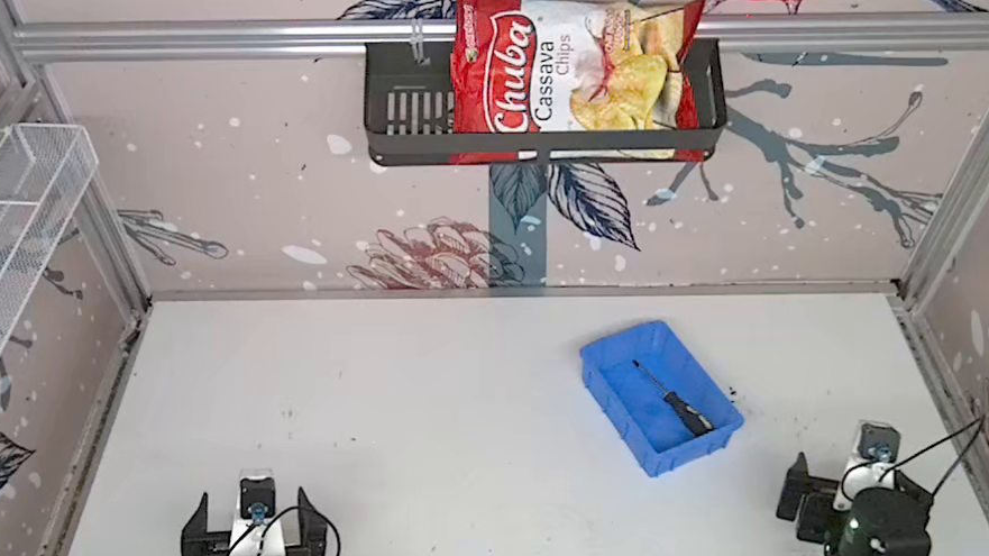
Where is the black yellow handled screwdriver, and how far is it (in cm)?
(696, 424), 105.3 cm
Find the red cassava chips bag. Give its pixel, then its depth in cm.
(519, 63), 89.1 cm
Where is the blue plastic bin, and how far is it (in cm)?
(630, 373), 112.6 cm
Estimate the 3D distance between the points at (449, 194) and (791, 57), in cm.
47.4
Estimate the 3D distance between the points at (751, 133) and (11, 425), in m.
1.001
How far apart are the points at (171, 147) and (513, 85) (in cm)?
49.0
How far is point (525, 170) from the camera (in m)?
1.133
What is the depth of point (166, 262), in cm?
123.1
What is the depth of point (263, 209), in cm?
116.2
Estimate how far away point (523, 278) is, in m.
1.262
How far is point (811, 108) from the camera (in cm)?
104.7
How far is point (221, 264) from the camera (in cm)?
123.4
